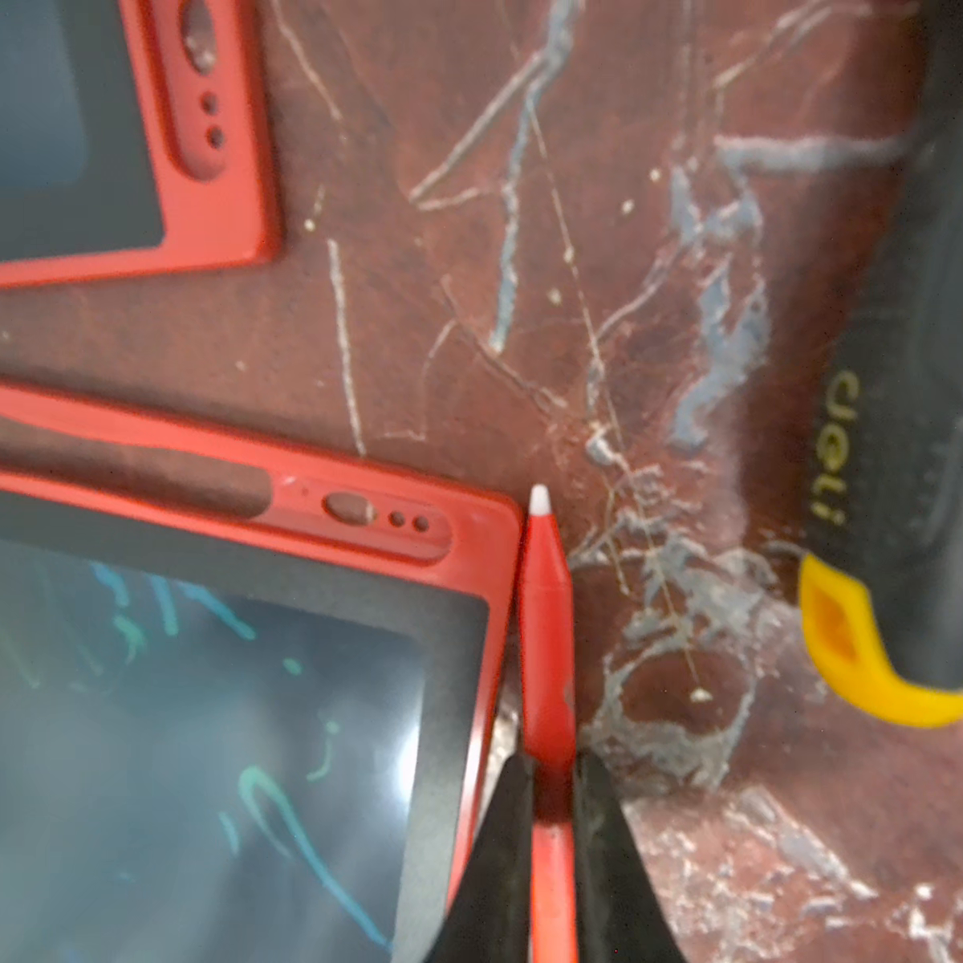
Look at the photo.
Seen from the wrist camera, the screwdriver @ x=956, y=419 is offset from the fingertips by 0.04 m right.
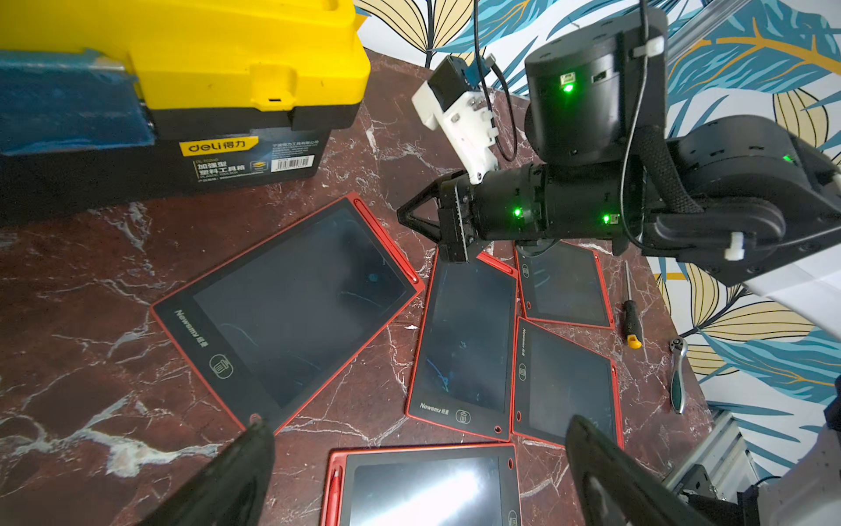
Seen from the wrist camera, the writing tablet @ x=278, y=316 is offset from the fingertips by 0.13 m left.
